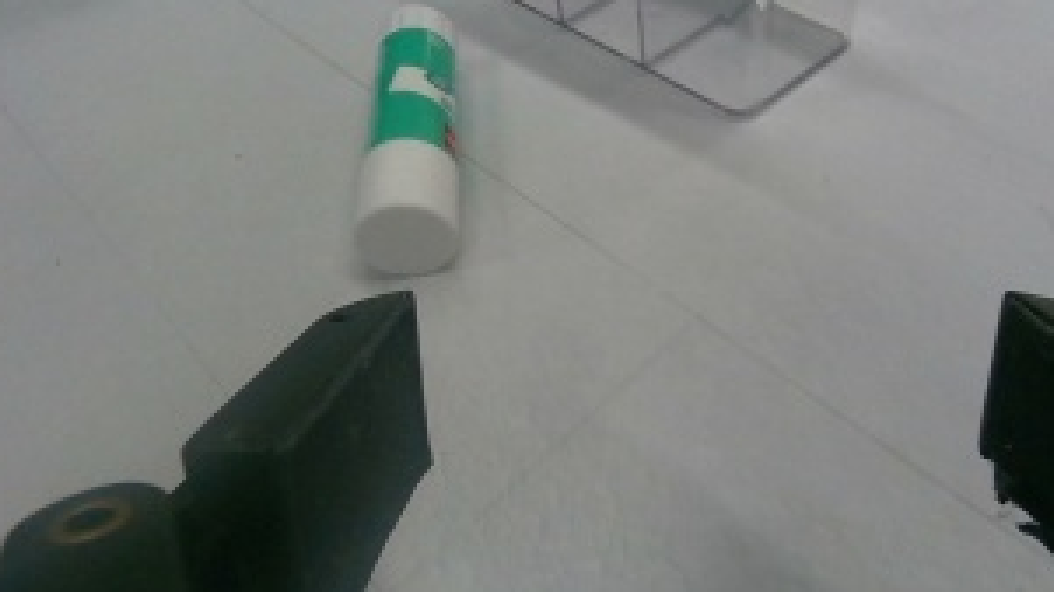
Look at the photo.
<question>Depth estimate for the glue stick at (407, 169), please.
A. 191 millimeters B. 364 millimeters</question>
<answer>A</answer>
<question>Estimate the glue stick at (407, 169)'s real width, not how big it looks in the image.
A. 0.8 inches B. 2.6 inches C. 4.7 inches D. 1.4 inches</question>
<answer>A</answer>
